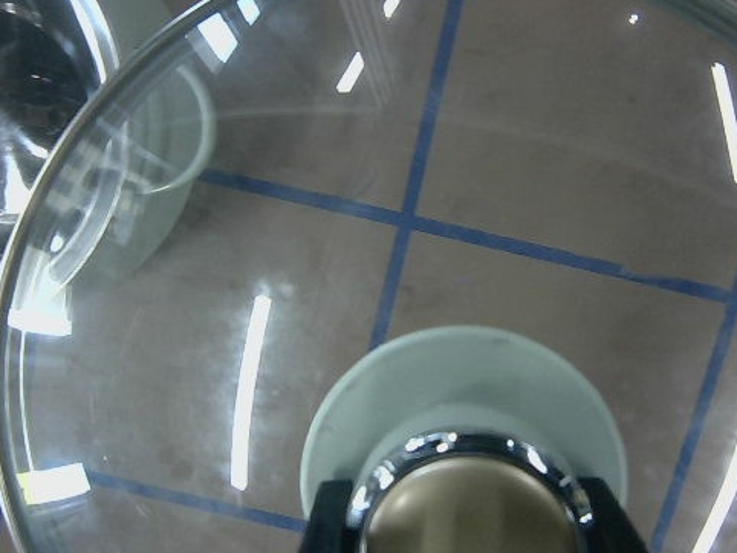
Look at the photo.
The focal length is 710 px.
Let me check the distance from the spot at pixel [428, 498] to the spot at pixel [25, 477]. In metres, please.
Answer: Approx. 0.126 m.
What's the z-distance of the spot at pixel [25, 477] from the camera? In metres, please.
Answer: Approx. 0.201 m.
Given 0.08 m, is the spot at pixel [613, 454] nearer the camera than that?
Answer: Nope.
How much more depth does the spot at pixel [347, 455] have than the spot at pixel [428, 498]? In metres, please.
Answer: Approx. 0.021 m.
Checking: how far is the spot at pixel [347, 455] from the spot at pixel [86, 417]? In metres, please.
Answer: Approx. 0.102 m.
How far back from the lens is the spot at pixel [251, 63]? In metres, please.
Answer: Approx. 0.200 m.
